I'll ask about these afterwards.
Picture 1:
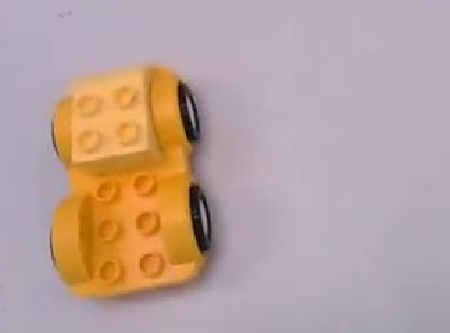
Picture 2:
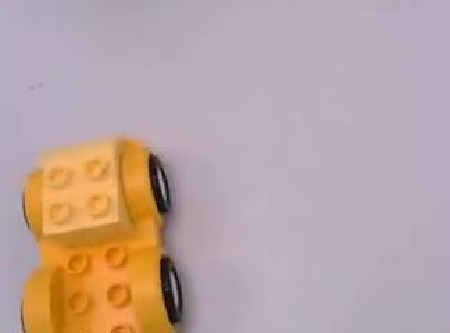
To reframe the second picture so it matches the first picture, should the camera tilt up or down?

down

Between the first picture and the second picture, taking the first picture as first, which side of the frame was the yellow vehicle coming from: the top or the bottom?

the top

